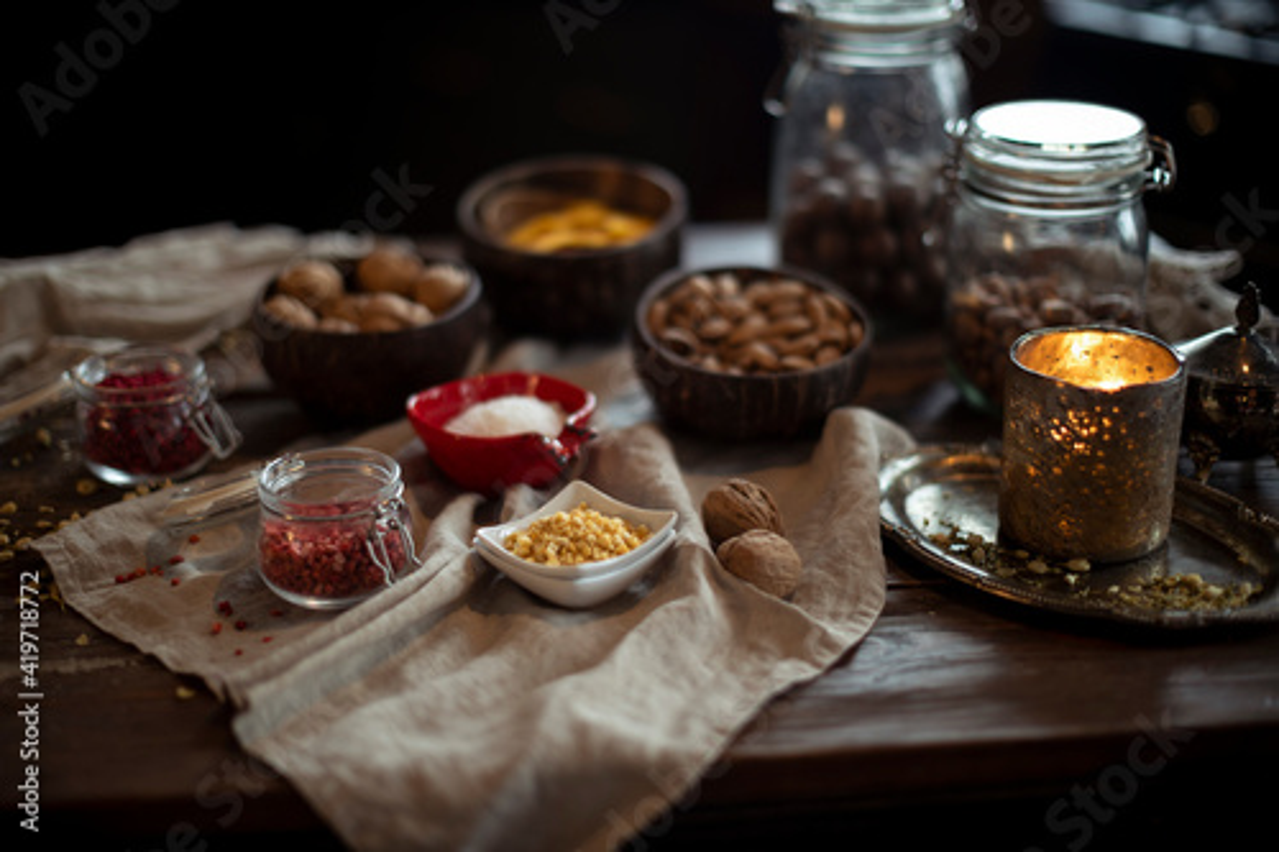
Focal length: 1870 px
[INFO] depth to the lit candle at x=1090, y=443 (cm): 85.9
[INFO] depth to the wooden bowl at x=745, y=390 (cm): 97.8
[INFO] depth to the glass jar at x=1044, y=228 (cm): 100.3
[INFO] depth to the glass jar lid at x=1062, y=152 (cm): 95.0
[INFO] depth to the bowl of almonds at x=750, y=351 (cm): 99.9
